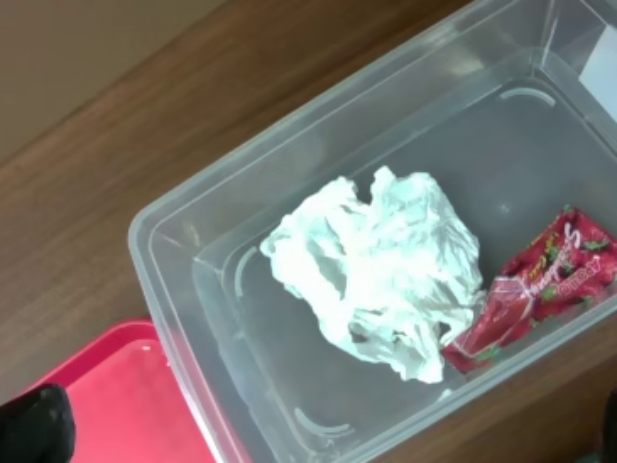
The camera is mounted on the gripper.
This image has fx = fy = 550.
1. The spot at (x=354, y=397) or the spot at (x=262, y=124), which one's closer?
The spot at (x=354, y=397)
2. For this image, determine the depth of the spot at (x=227, y=110).
Around 0.466 m
3. How far off is the spot at (x=171, y=254) from whoever took this picture?
Around 0.358 m
